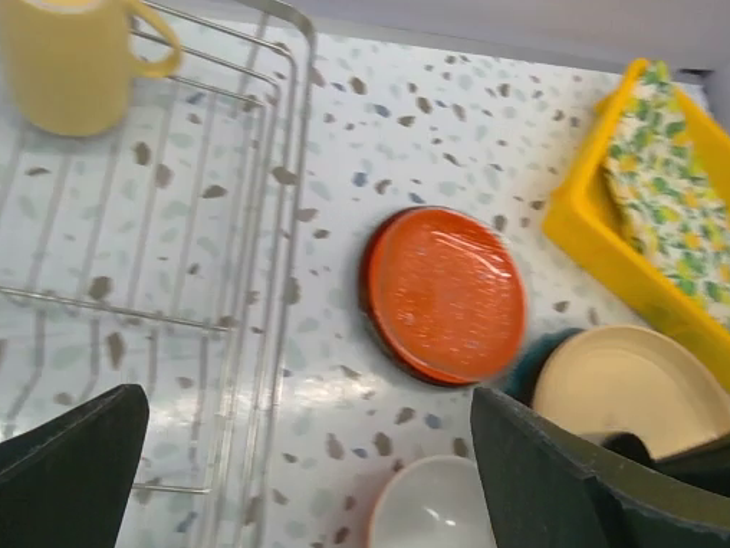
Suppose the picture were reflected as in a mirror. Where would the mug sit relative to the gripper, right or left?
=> right
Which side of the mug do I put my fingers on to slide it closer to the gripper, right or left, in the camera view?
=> left
